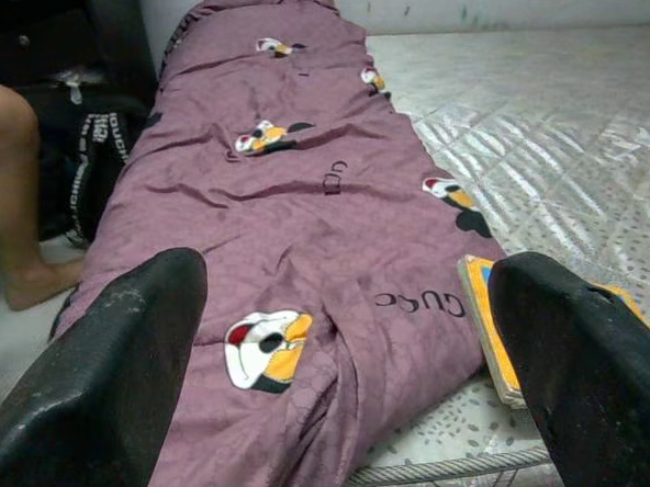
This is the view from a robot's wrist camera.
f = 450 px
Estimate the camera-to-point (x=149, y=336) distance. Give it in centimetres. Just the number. 7.1
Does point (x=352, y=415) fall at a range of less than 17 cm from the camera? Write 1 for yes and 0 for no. 0
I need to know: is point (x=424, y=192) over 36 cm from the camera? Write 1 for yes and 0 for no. 1
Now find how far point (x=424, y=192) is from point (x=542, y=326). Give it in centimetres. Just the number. 50.9
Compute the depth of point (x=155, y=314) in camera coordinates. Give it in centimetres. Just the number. 7.3
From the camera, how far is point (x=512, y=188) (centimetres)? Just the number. 64.7
